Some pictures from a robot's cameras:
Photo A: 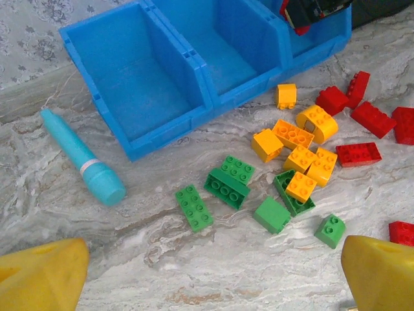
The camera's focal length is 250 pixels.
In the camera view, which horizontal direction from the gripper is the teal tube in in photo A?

left

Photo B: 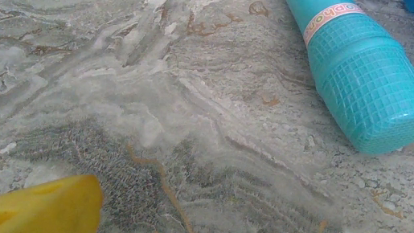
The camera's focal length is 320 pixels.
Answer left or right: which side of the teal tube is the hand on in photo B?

left

